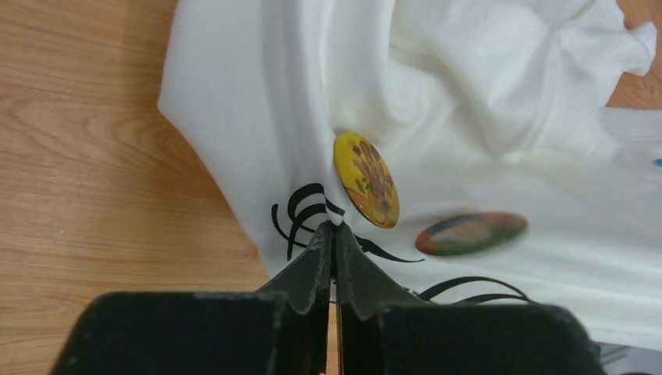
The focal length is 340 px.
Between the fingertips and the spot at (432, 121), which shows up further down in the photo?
the fingertips
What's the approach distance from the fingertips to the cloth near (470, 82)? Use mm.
~117 millimeters
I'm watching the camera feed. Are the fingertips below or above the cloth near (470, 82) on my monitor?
below
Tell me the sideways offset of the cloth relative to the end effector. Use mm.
90 millimeters to the right
